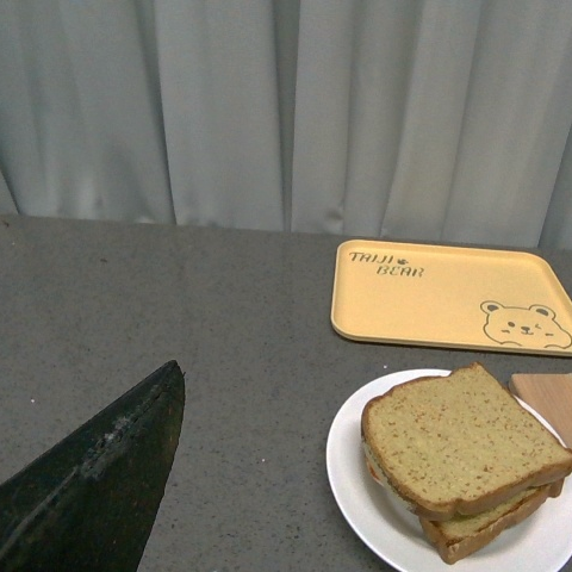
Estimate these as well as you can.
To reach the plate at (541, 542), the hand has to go right.
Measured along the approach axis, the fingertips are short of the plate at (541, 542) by 12.1 cm.
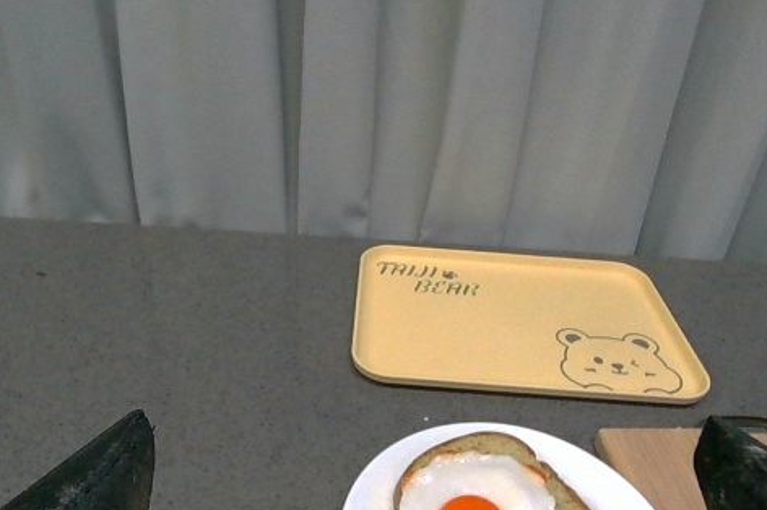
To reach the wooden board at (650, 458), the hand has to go right.
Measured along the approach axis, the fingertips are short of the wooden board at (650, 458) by 27.7 cm.
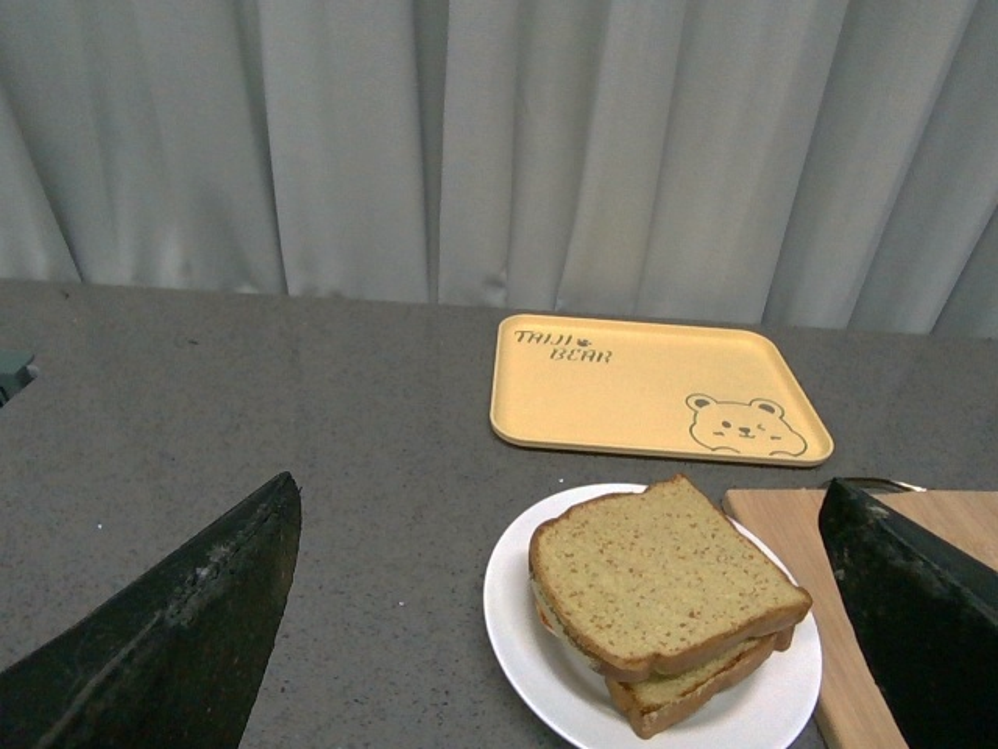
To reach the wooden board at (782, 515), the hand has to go right.
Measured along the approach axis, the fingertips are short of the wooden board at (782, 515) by 28.0 cm.
